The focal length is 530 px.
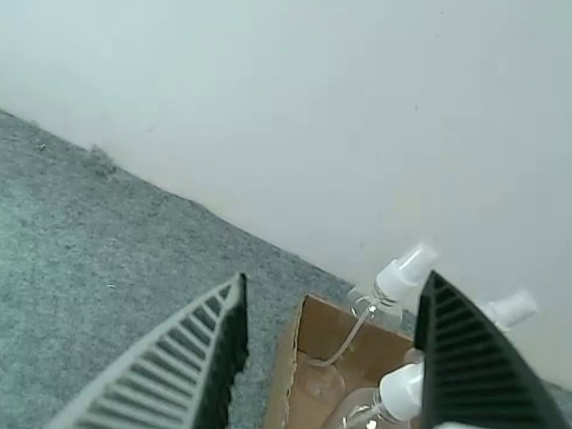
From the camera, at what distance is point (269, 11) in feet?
1.429

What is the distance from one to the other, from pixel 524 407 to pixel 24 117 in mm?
547

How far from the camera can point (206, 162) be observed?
1.720 feet

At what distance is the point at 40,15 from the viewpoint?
0.494 m

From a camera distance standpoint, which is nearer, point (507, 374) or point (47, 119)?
point (507, 374)

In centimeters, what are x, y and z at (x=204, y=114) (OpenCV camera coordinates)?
(-7.6, -9.3, 50.1)

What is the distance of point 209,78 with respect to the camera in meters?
0.480

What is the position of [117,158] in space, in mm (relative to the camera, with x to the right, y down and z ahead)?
(-165, -55, 532)

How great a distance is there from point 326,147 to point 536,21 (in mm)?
196

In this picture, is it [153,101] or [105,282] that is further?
[153,101]

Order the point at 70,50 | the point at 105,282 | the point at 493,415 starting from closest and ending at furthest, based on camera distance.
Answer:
the point at 493,415 → the point at 105,282 → the point at 70,50

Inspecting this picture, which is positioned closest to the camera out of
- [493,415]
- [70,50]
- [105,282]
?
[493,415]

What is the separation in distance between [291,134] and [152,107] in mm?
136

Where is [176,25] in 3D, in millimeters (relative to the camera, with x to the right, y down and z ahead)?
(-94, -163, 463)

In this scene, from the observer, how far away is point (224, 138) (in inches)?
20.04

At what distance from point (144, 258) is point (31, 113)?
24.3 cm

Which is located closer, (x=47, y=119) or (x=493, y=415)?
(x=493, y=415)

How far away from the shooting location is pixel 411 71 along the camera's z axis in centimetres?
43.1

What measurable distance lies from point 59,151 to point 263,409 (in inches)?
10.40

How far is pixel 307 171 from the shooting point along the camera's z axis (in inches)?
19.93

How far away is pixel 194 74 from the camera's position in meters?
0.482

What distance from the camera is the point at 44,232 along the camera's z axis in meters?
0.371

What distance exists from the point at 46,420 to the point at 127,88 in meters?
0.322
